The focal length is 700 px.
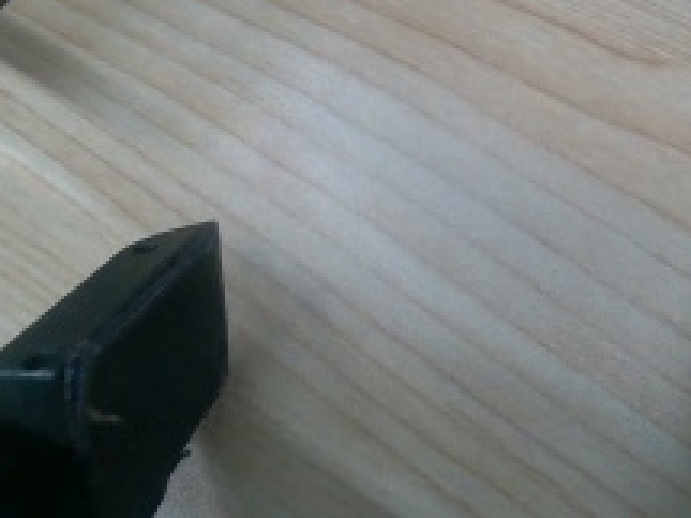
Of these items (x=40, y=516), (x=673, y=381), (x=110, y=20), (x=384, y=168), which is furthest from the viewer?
(x=110, y=20)

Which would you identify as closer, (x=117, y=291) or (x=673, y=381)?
(x=117, y=291)

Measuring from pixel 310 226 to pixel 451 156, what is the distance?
0.027m

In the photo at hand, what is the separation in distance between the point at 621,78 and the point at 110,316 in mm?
96

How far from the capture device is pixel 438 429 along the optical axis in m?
0.100

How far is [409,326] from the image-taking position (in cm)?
10.7

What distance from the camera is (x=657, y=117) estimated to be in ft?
0.382

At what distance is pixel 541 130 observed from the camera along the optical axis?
0.118 meters

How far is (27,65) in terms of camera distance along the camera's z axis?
5.39 inches

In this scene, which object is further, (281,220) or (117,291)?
(281,220)

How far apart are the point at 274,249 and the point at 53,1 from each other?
0.239 feet

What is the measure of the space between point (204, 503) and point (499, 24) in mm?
96

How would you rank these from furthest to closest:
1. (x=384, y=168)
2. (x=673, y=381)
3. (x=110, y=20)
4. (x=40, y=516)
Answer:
1. (x=110, y=20)
2. (x=384, y=168)
3. (x=673, y=381)
4. (x=40, y=516)

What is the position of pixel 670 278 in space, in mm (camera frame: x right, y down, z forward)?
(51, 3, 105)

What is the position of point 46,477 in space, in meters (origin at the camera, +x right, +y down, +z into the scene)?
(-0.026, 0.019, 0.065)

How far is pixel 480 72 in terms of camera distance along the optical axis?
125mm

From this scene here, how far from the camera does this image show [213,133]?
126mm

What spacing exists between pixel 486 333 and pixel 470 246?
15 millimetres

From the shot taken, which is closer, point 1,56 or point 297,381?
point 297,381

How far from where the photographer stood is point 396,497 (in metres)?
0.097

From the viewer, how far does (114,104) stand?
0.430 ft

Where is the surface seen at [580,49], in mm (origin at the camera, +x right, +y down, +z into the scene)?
(44, -39, 124)
